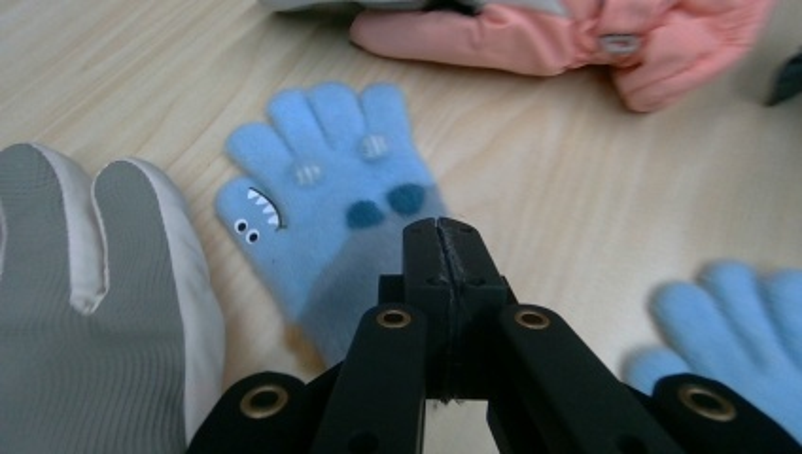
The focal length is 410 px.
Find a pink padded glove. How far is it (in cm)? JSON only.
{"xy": [670, 42], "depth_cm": 15.4}
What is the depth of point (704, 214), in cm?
16.6
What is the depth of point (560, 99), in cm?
19.0
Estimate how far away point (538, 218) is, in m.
0.162
